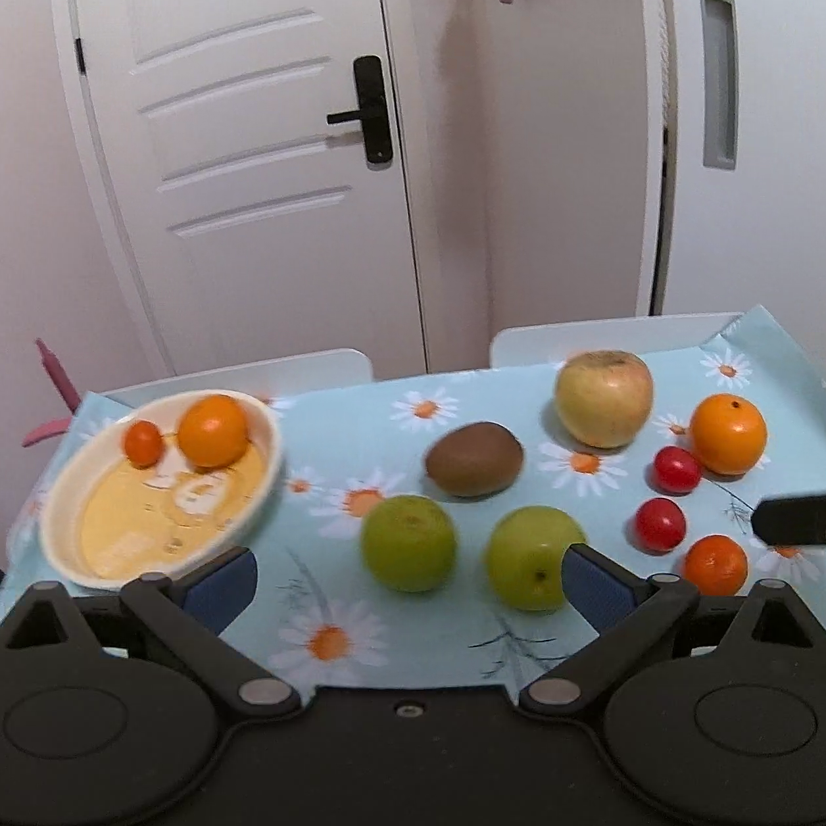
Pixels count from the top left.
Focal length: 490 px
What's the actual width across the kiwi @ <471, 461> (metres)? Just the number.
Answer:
0.045
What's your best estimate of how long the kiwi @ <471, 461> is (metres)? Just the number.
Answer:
0.063
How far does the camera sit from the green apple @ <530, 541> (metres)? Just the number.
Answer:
0.222
